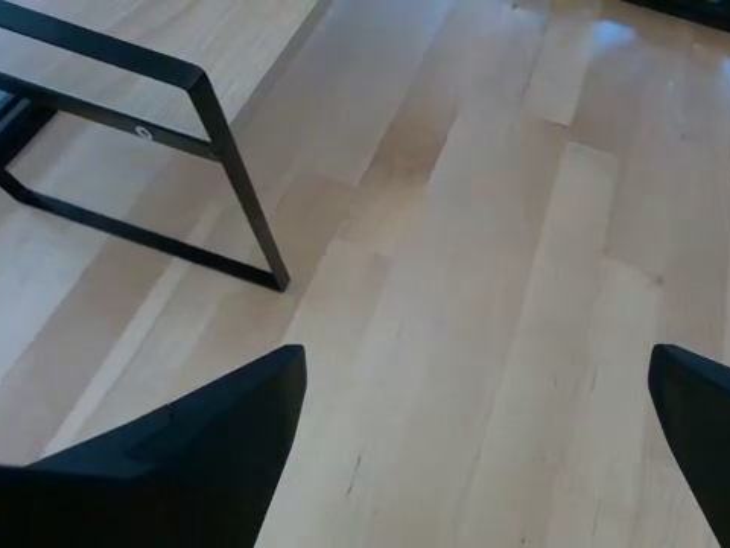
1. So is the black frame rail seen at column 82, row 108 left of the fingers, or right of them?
left
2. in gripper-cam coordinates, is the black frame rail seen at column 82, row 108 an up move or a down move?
up
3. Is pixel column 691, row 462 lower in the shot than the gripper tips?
Yep.
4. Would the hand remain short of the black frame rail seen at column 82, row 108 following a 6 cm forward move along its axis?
Yep.
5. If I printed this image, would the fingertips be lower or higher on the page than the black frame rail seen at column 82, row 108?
Lower.
